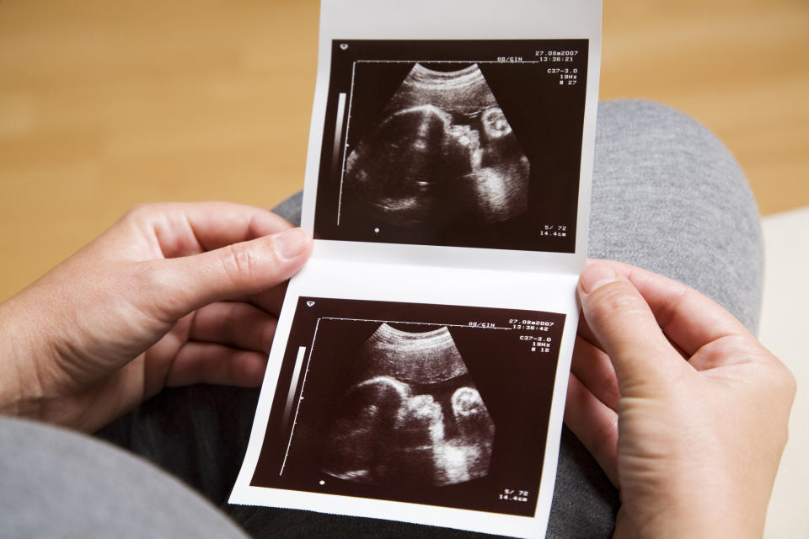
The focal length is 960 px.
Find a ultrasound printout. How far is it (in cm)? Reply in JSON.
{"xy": [413, 403], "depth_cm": 33.9}
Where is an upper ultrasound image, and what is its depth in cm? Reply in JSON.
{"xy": [453, 143], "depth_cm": 36.4}
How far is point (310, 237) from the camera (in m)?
0.368
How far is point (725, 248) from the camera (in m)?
0.376
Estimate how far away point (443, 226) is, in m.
0.360
